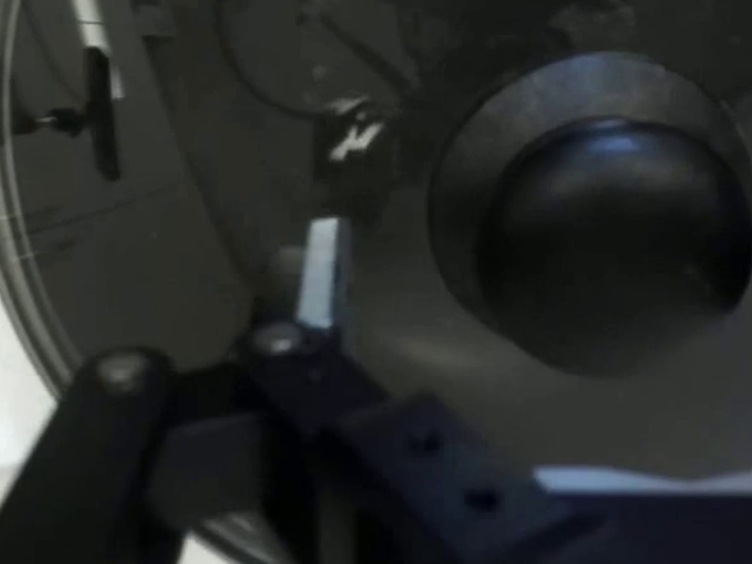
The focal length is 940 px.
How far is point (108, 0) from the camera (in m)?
0.186
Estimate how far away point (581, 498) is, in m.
0.096
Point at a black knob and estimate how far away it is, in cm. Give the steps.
Location: (613, 258)
Opposite edges: (486, 316), (730, 167)
Apparent size = √((730 − 486)² + (316 − 167)²) = 286 px
Real size ≈ 4.5 cm
Depth = focal length × real size / apparent size = 940 × 4.5 / 286 = 14.8 cm
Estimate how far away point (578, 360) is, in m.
0.152
